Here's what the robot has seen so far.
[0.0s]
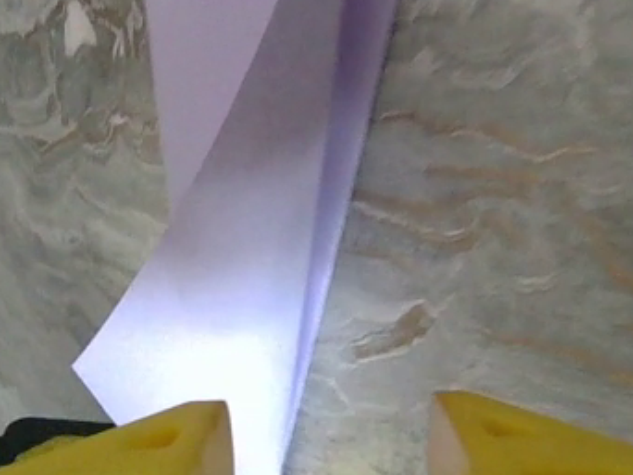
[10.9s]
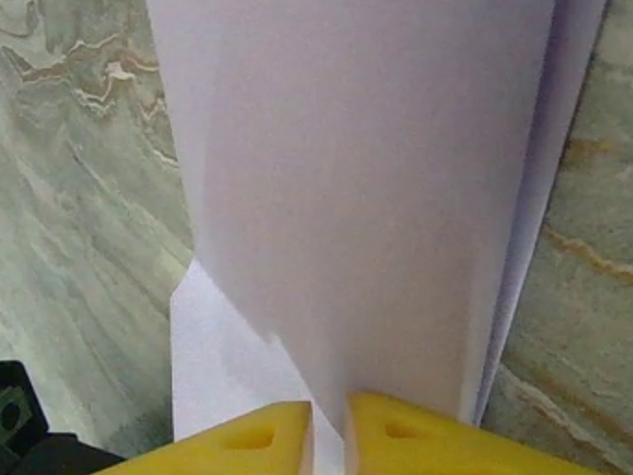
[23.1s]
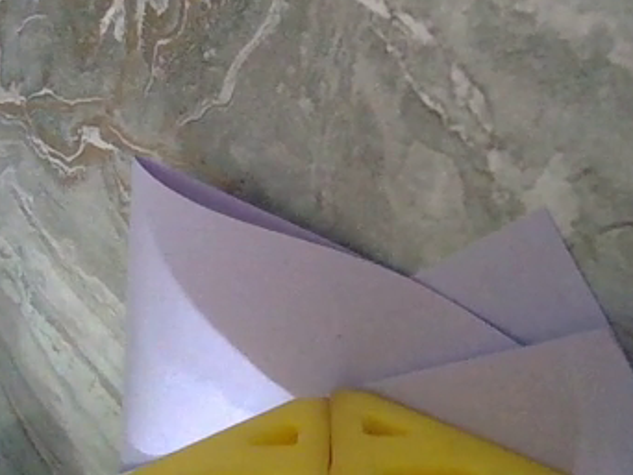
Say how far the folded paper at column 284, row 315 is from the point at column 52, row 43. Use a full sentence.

The real-world distance between the folded paper at column 284, row 315 and the point at column 52, row 43 is approximately 7.2 centimetres.

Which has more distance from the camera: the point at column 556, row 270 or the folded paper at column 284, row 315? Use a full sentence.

Between the folded paper at column 284, row 315 and the point at column 556, row 270, the greater distance from the camera belongs to the folded paper at column 284, row 315.

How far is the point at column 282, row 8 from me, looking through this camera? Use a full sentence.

The distance between the camera and the point at column 282, row 8 comes out to 8.9 centimetres.

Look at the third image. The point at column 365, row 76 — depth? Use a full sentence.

The distance between the lens and the point at column 365, row 76 is 8.3 centimetres.

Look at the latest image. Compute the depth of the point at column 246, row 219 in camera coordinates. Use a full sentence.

From where the picture was taken, the point at column 246, row 219 is about 10.2 centimetres away.

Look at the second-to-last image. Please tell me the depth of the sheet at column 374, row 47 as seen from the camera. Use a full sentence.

Along the camera's viewing axis, the sheet at column 374, row 47 is 7.5 centimetres out.

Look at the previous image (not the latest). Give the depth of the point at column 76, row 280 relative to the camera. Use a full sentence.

Looking through the camera, the point at column 76, row 280 is about 19.3 centimetres away.

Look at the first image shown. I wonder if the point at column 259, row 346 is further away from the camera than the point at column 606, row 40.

yes

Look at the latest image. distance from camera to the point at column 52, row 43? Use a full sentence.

The depth of the point at column 52, row 43 is 13.1 centimetres.

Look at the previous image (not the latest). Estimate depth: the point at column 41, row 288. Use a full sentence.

Measured from the camera, the point at column 41, row 288 is 22.1 centimetres away.

